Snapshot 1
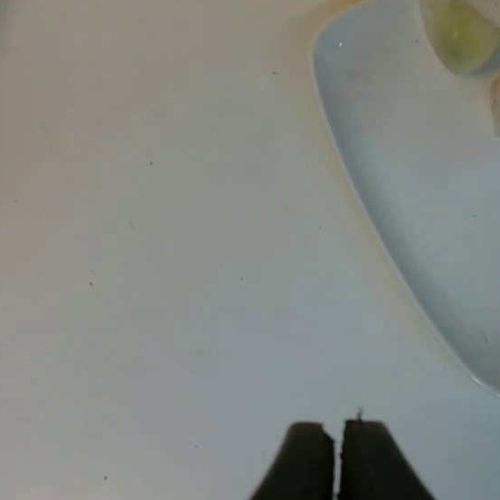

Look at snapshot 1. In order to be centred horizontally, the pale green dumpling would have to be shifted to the left.
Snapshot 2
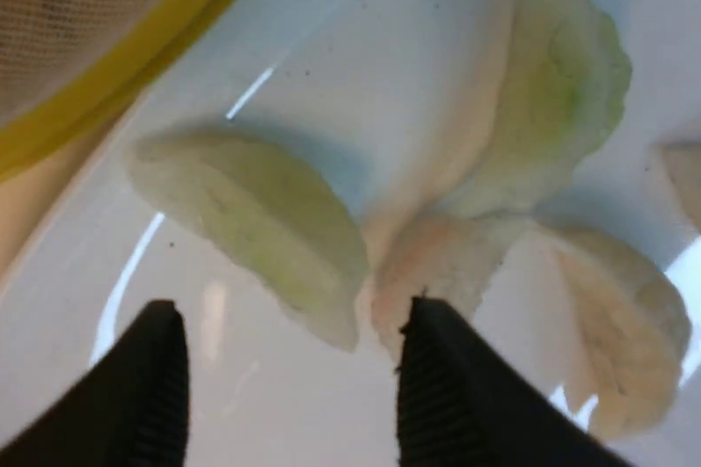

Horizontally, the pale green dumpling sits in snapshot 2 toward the left.
